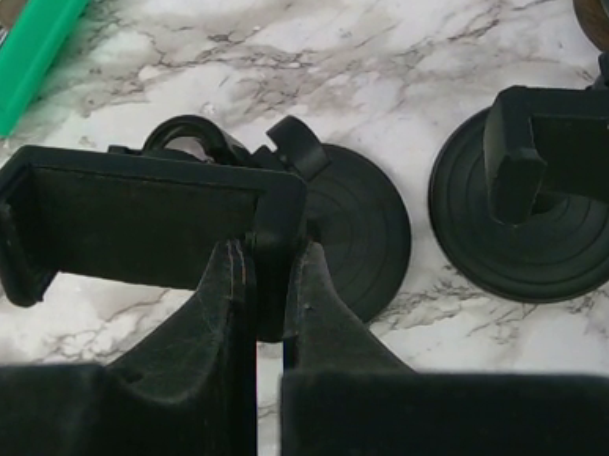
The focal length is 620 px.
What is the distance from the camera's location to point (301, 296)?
0.11 m

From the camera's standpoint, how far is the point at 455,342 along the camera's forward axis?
0.35m

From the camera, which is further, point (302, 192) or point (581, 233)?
point (581, 233)

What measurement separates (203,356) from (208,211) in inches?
2.57

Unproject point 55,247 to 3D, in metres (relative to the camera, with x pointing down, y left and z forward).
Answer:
(0.005, 0.062, 0.155)

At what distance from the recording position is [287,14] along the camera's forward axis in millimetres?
380

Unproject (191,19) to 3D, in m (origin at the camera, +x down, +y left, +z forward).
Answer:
(-0.136, 0.074, 0.393)

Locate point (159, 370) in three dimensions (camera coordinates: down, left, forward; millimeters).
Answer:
(17, 17, 75)

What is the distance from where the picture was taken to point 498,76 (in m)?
0.35

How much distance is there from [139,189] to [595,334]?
10.94 inches

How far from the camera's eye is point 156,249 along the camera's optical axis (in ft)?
0.50

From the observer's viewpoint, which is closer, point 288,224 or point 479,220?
point 288,224

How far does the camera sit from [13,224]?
14.1 centimetres

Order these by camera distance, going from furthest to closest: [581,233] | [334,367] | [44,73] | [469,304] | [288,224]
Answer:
1. [44,73]
2. [469,304]
3. [581,233]
4. [288,224]
5. [334,367]

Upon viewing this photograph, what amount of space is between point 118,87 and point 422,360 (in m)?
0.26

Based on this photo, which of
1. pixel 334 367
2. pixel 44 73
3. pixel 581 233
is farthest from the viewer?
pixel 44 73

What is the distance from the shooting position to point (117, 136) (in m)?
0.40

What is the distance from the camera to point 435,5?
0.36 meters

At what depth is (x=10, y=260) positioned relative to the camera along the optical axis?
0.14 metres

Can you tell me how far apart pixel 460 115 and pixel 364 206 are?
0.258ft

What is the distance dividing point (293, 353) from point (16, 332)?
0.37 m

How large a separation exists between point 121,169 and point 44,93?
0.31 metres

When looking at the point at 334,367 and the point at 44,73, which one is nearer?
the point at 334,367
